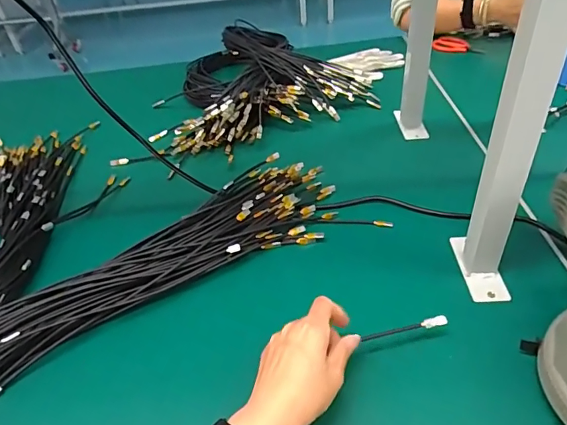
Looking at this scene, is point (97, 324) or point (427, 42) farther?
point (427, 42)

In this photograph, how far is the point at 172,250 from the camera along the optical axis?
55.1cm

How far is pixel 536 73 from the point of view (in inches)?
13.89

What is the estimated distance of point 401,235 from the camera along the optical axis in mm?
573

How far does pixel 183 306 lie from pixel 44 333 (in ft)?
0.49

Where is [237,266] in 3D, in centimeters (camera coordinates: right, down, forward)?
(-5.7, 6.6, 55.1)

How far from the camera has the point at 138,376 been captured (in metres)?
0.50

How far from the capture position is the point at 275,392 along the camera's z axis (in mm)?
350

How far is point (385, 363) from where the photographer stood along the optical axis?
43.6 centimetres

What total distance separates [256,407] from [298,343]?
0.06 m

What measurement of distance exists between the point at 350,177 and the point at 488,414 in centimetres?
37.3

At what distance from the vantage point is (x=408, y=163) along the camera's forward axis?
2.290ft

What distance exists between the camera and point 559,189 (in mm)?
495

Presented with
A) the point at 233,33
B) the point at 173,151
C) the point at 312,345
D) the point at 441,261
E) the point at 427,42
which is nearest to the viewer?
the point at 312,345

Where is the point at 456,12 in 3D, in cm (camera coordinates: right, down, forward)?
(40.8, -47.2, 105.7)

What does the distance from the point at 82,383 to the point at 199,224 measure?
21.8 centimetres

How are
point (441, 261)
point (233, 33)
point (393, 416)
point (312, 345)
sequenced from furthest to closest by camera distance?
point (233, 33), point (441, 261), point (393, 416), point (312, 345)

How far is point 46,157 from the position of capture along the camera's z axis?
807mm

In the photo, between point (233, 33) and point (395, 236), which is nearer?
point (395, 236)

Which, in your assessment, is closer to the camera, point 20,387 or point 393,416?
point 393,416

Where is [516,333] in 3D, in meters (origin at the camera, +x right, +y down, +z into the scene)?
(0.232, 0.121, 0.448)

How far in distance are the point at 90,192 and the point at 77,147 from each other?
132 millimetres

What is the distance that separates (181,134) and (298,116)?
0.21 m
